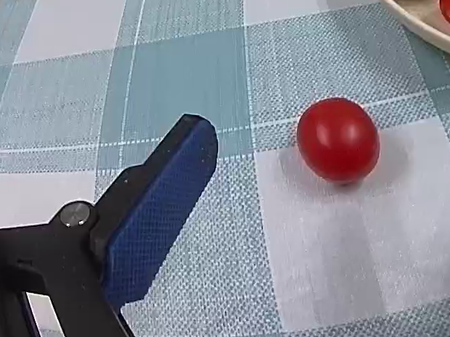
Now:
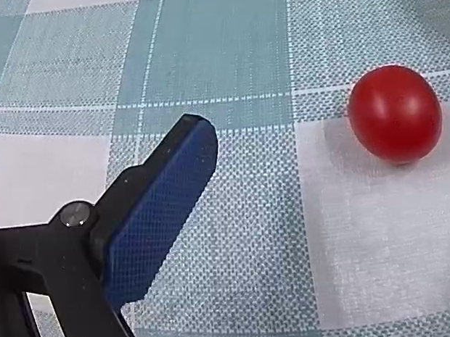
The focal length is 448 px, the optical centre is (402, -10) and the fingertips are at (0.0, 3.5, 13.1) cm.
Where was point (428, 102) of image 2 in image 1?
[366, 129]
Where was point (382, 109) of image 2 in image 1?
[325, 137]
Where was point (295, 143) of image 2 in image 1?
[255, 170]
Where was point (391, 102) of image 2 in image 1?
[333, 130]
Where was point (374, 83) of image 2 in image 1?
[317, 114]
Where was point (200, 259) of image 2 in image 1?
[177, 275]
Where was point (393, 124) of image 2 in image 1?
[335, 150]
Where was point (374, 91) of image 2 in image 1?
[317, 122]
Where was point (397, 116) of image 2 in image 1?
[339, 143]
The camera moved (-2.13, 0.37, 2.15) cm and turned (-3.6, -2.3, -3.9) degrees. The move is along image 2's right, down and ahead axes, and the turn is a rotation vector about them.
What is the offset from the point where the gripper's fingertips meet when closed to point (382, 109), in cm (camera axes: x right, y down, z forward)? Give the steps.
In image 1: (325, 137)
Lens distortion: too large to triangulate
Estimated depth ≈ 15.5 cm
Right of the camera = (x - centre x) · depth / focal length = (382 - 402) · 15.5 / 448 = -0.7 cm
Down from the camera = (y - centre y) · depth / focal length = (109 - (-10)) · 15.5 / 448 = 4.1 cm
From the fingertips = (right, down, depth) - fingertips = (-0.7, 4.1, 15.5) - (0.0, 3.5, 13.1) = (-0.7, 0.6, 2.4) cm
If I closed now, would that point be between the fingertips? no
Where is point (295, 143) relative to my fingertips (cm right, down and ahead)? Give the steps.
In image 1: (255, 170)
Lens distortion: too large to triangulate
Estimated depth ≈ 17.4 cm
Right of the camera ≈ -4.4 cm
Down from the camera ≈ 6.4 cm
From the fingertips = (right, down, depth) - fingertips = (-4.4, 6.4, 17.4) - (0.0, 3.5, 13.1) = (-4.4, 2.9, 4.3) cm
If I closed now, would that point be between the fingertips? no
